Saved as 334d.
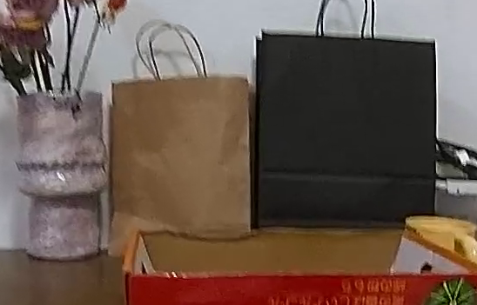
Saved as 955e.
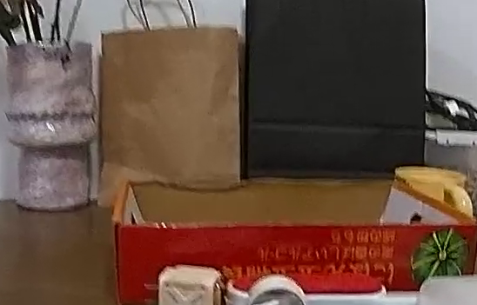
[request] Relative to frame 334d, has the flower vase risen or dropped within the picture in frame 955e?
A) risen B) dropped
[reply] A) risen
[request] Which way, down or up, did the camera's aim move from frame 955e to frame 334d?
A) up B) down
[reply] A) up
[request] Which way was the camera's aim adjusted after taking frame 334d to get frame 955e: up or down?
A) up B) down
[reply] B) down
